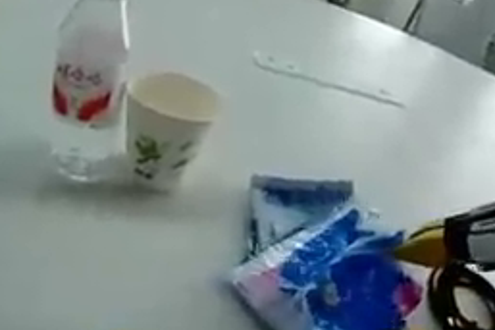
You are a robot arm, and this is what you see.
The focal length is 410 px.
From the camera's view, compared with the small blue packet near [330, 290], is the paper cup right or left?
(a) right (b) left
(b)
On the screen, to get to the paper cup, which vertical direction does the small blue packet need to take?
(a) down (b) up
(b)
